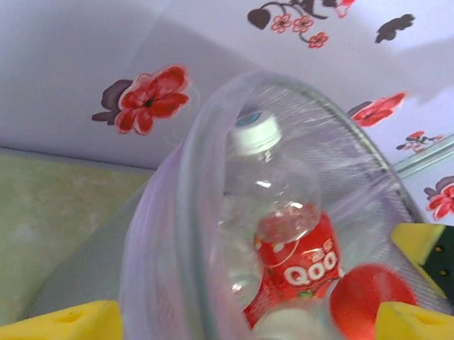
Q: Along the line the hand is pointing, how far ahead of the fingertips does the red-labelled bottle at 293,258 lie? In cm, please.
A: 12.1
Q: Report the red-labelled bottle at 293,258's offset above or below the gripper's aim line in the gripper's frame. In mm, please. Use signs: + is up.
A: -90
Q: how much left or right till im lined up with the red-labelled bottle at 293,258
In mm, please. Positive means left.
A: -31
